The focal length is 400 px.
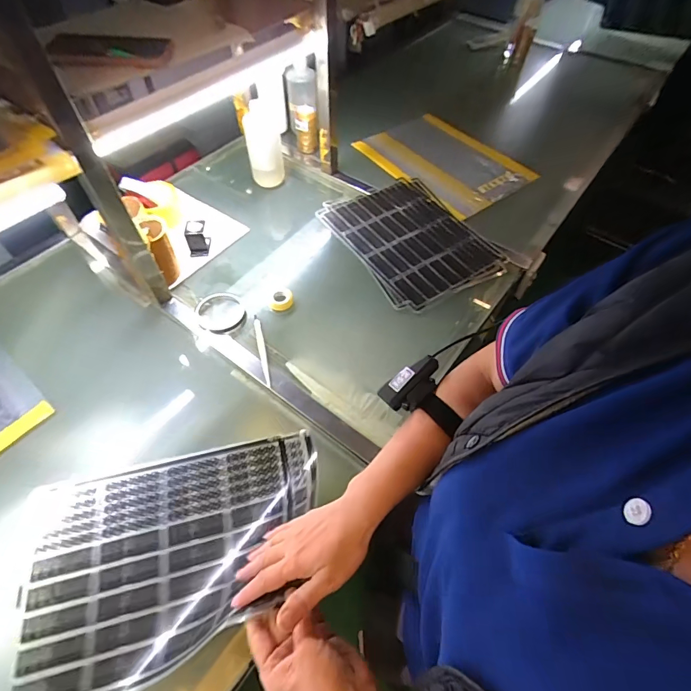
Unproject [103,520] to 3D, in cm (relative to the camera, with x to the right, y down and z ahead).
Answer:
(-31.3, 22.6, 51.6)

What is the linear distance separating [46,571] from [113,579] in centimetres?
8.3

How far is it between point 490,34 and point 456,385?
1.726 metres

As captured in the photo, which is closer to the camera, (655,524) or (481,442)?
(655,524)

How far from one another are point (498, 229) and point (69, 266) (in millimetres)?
927

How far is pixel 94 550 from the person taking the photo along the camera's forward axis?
0.495 m

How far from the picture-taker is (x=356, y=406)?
622mm

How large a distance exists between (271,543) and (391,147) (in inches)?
36.73

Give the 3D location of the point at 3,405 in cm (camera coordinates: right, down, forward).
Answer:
(-52.1, 9.1, 60.9)

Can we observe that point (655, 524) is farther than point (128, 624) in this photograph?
No

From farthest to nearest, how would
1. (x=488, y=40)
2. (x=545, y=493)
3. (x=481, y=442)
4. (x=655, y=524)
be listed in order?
(x=488, y=40), (x=481, y=442), (x=545, y=493), (x=655, y=524)

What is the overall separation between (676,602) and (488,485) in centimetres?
10.7

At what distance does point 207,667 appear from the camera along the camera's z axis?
456 millimetres

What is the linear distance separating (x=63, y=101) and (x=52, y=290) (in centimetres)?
42.8

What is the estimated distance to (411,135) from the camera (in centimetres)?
105.9

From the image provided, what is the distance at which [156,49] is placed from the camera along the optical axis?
0.581 m

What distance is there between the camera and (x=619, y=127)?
1.160 metres

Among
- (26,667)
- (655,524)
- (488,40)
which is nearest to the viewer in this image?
(655,524)

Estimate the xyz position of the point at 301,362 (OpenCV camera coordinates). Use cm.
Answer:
(-7.2, 2.8, 66.0)

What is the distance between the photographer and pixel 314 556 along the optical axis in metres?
0.371

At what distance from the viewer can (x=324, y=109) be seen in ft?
3.346

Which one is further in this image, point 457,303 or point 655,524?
point 457,303

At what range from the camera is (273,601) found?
1.268 ft
